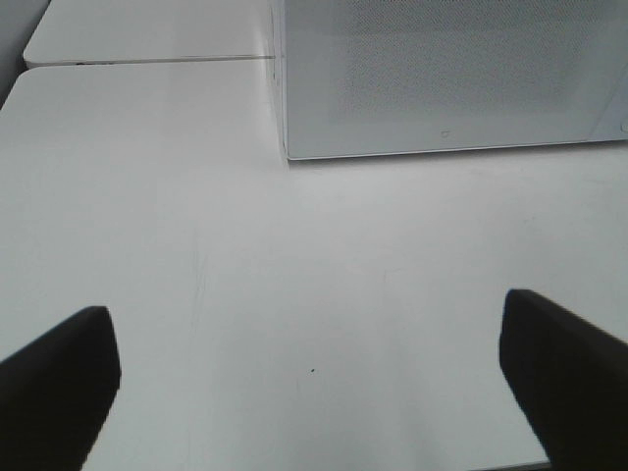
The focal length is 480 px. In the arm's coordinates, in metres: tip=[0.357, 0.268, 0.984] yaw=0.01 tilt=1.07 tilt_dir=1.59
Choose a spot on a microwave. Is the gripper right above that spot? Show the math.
Microwave: at (378, 78)
Where the gripper would land: below the picture
Gap right in the picture ≈ 0.064 m
Gap up in the picture ≈ 0.334 m
Picture right, in the arm's axes = (cos(yaw), sin(yaw)) = (cos(0.01), sin(0.01)) = (1.000, 0.010)
Picture up, in the arm's axes = (-sin(yaw), cos(yaw)) = (-0.010, 1.000)
Move = gap right × picture right + gap up × picture up = 0.064 × (1.000, 0.010) + 0.334 × (-0.010, 1.000) = (0.061, 0.335) m
Goal = tip + move = (0.357, 0.268) + (0.061, 0.335) = (0.418, 0.603) m
Distance to move = √(0.061² + 0.335²) = 0.341 m
Lined up (within 0.02 m)? 0.341 ≥ 0.02, so no
